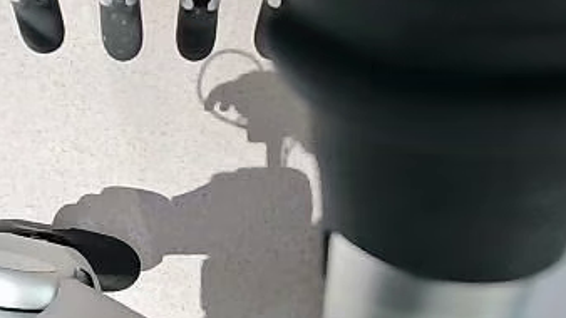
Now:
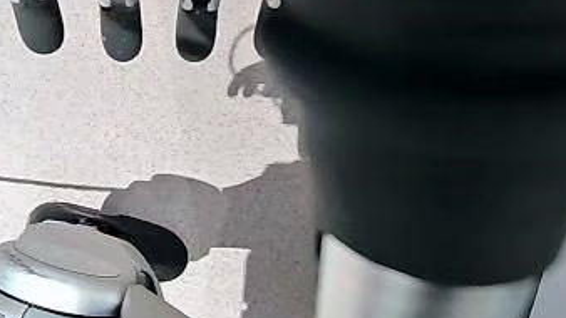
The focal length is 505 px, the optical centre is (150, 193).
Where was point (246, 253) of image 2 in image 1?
[201, 259]
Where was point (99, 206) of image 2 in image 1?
[50, 221]
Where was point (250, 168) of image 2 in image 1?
[196, 175]
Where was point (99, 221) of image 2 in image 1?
[50, 235]
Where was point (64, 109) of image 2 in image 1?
[8, 128]
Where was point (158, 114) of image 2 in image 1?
[102, 128]
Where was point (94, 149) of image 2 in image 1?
[41, 166]
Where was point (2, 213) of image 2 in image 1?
out of view
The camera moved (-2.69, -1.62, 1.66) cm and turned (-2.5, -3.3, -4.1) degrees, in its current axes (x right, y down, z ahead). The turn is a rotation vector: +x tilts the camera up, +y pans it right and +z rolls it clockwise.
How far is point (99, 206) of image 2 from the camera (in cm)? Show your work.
Same point in image 1: (50, 221)
Lens distortion: small
Corrected for the turn = (50, 221) rotated by (2.5, 3.3, 4.1) degrees = (79, 193)
Disparity in x = 79 − 99 = -20 px
Pixels from centre = 79 − 150 = -71 px
Depth = (focal length × move right − pixels from centre × move ahead) / disparity = (505 × (-2.69) − (-71) × 1.66) / (-20) = (-1358.45 − (-117.86)) / (-20) = -1240.59 / (-20) = 62.0 cm
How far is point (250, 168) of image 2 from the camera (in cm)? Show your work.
Same point in image 1: (196, 175)
Lens distortion: small
Corrected for the turn = (196, 175) rotated by (2.5, 3.3, 4.1) degrees = (228, 157)
Disparity in x = 228 − 250 = -22 px
Pixels from centre = 228 − 150 = 78 px
Depth = (focal length × move right − pixels from centre × move ahead) / disparity = (505 × (-2.69) − 78 × 1.66) / (-22) = (-1358.45 − 129.48) / (-22) = -1487.93 / (-22) = 67.6 cm
